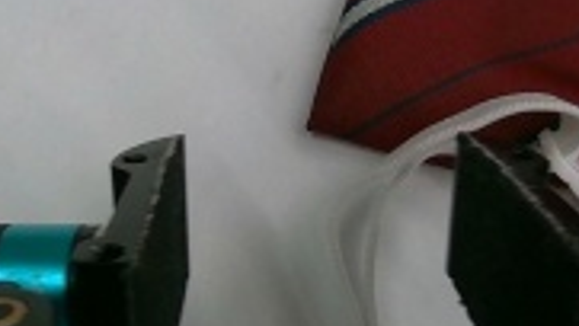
(1) What distance is the surface at (209, 292) from the camera at? Tell me briefly.
Solution: Estimated at 124 mm.
(2) How far away does the surface at (311, 91) sit from the point where this was shot? Tell me briefly.
Solution: Somewhere near 138 mm.
(3) Which is closer to where the photo was taken from, the surface at (574, 202) or the surface at (231, 14)? Tell me briefly.
Solution: Looks like the surface at (574, 202).
(4) Measure the surface at (311, 91) to the surface at (209, 292), straight line. Tell me briefly.
Solution: Best guess: 44 mm.
(5) how far away is the surface at (574, 202) from the surface at (305, 81)
Tell me briefly.
Solution: About 54 mm apart.
(6) Depth reading at the surface at (305, 81)? Tell me briefly.
Solution: 139 mm, roughly.
